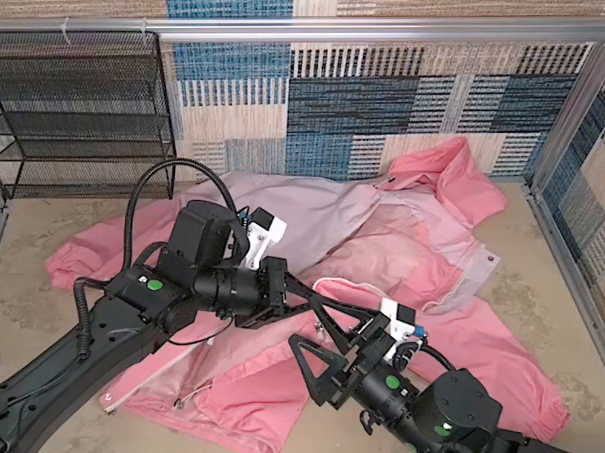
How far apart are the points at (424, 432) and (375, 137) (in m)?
0.741
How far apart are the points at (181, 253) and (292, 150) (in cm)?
64.4
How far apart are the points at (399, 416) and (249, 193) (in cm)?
62.7
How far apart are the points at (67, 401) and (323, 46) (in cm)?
77.6
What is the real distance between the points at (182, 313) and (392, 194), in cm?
66.9
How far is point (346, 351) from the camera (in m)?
0.589
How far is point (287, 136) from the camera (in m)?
1.173
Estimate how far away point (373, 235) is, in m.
1.064
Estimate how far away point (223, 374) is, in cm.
84.6
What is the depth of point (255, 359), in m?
0.798
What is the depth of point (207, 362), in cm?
86.4
